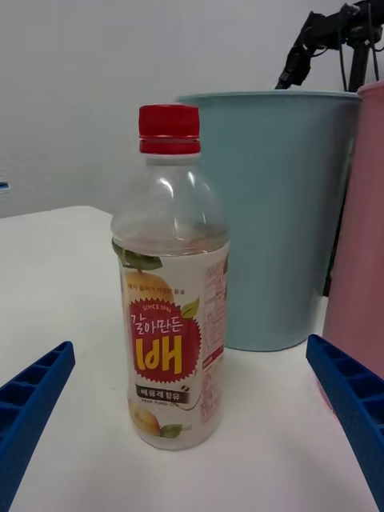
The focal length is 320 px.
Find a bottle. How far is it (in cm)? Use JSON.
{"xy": [171, 244], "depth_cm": 15.2}
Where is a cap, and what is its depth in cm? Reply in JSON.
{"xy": [176, 129], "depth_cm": 14.8}
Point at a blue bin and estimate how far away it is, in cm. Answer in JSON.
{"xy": [280, 177], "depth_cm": 23.1}
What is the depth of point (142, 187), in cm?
15.7
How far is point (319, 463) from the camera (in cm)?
19.9
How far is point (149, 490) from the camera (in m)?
0.18
